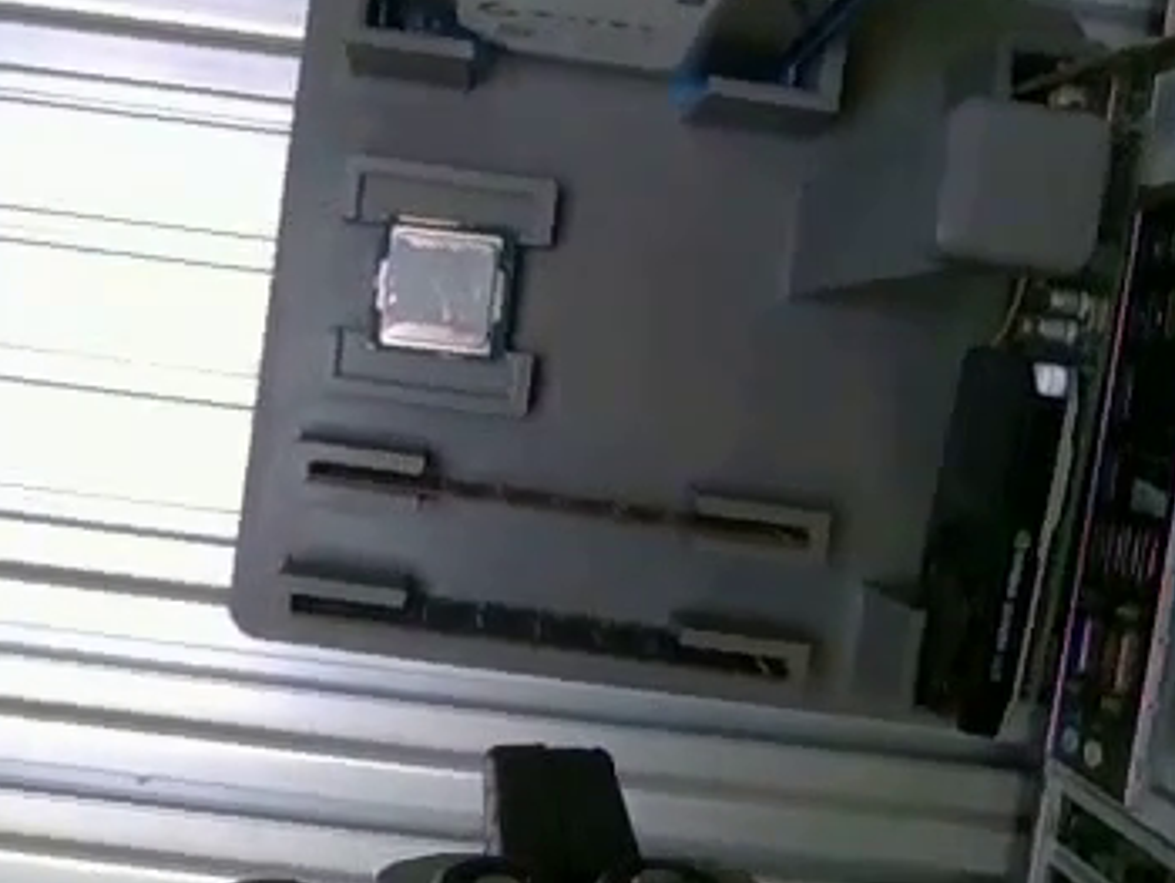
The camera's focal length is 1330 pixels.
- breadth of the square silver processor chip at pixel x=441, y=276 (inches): 1.4
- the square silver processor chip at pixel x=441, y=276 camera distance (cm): 35.7
